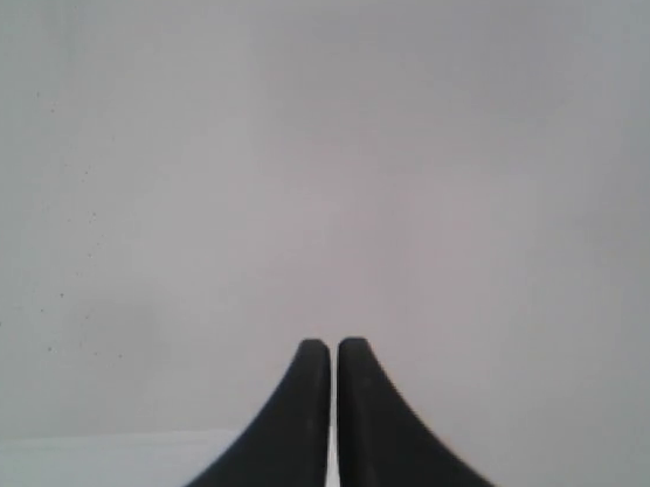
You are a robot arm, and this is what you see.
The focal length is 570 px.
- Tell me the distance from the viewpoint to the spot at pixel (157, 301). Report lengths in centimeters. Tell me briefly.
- Close to 68.6 cm.
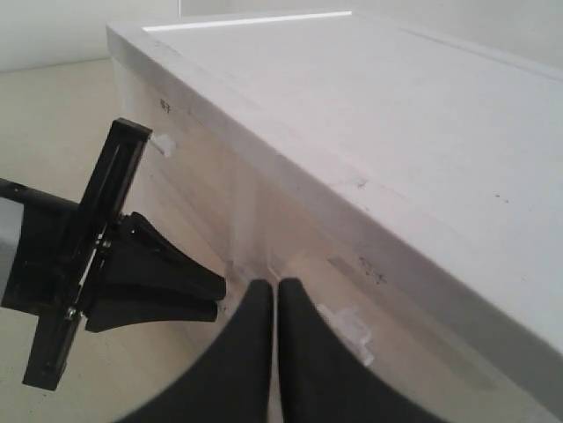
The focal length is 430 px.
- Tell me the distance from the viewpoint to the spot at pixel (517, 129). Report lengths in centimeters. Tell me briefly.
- Close to 24.0 cm.
